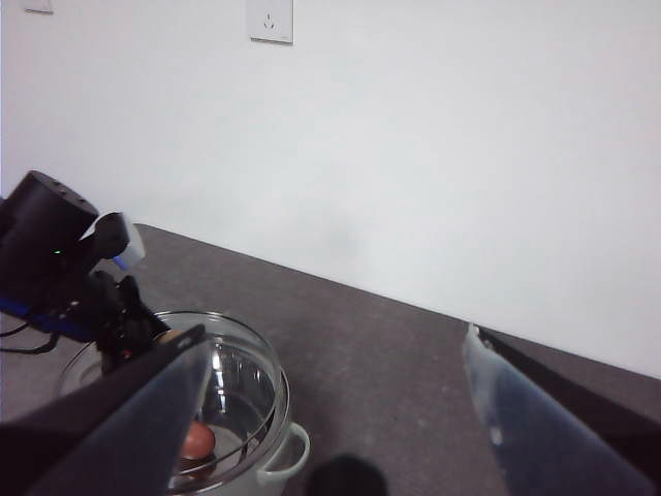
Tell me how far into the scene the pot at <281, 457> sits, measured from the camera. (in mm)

507 mm

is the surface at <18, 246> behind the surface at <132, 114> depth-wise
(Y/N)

N

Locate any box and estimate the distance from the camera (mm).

I can't spot any box.

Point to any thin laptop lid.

I don't see the thin laptop lid anywhere in the frame.

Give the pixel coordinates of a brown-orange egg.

<197, 442>

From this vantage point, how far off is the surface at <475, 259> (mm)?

839 mm

